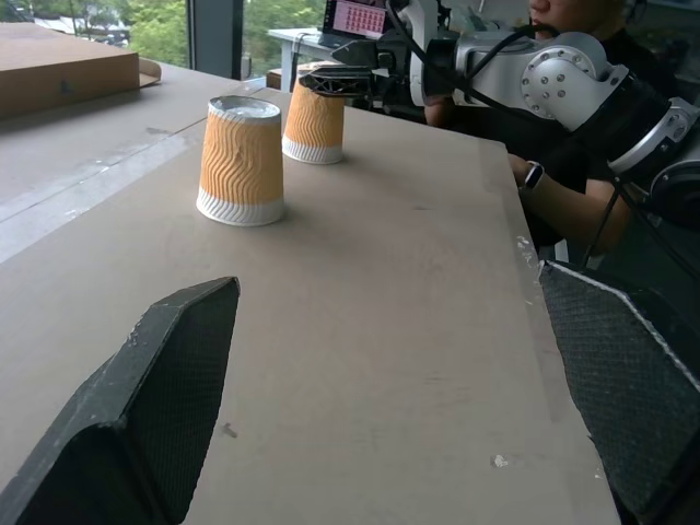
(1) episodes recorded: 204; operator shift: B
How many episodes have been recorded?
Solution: 204 episodes
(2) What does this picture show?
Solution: A wrist camera's view of a table with two upside-down paper cups, another robot arm reaching over it, and a person sitting nearby.
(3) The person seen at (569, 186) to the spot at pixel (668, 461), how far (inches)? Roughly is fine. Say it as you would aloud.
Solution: thirty-three inches
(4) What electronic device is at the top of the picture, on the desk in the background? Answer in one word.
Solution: Laptop
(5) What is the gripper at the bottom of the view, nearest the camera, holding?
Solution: Nothing.
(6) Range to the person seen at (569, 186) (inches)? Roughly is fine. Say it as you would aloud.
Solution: thirty-one inches
